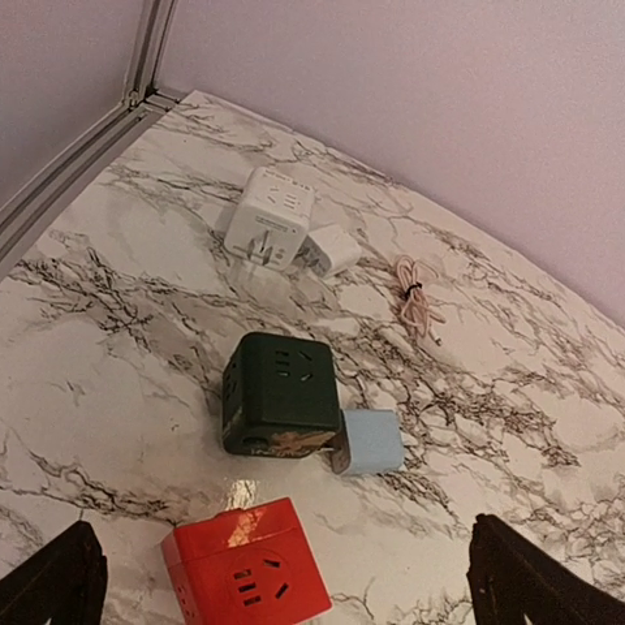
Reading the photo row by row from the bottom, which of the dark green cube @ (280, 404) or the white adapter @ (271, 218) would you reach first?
the dark green cube
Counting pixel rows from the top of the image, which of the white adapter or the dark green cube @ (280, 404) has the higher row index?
the dark green cube
